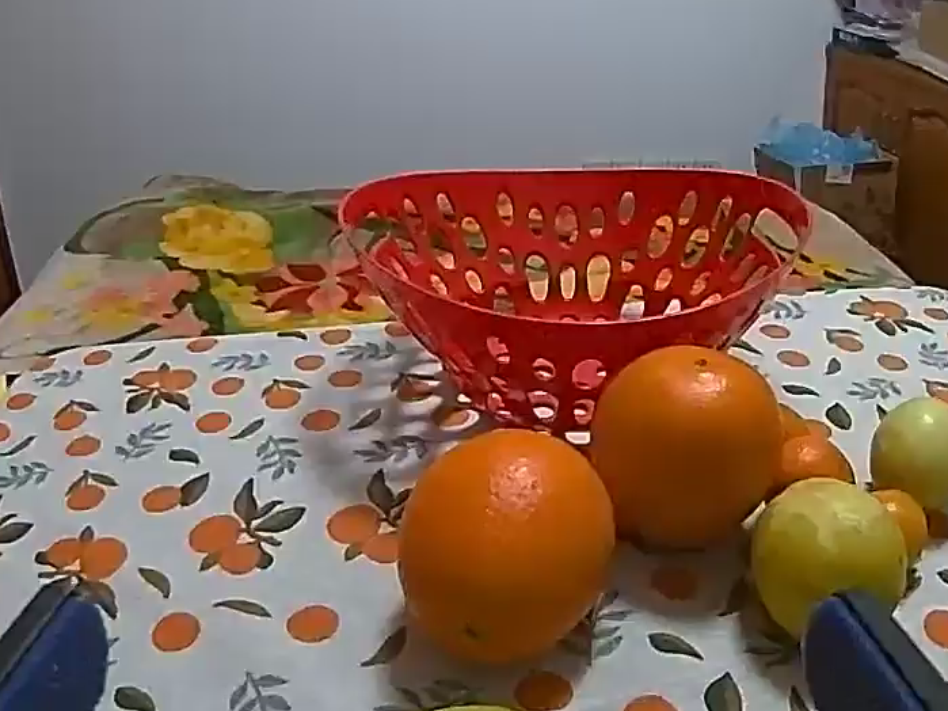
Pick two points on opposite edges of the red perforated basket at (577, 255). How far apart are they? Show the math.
Real span: about 17.3 cm
Opposite edges: (388, 307), (766, 303)
Apparent span = sqrt((766 - 388)^2 + (307 - 303)^2) = 378 px
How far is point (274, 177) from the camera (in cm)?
232.3
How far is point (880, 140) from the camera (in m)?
2.009
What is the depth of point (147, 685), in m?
0.286
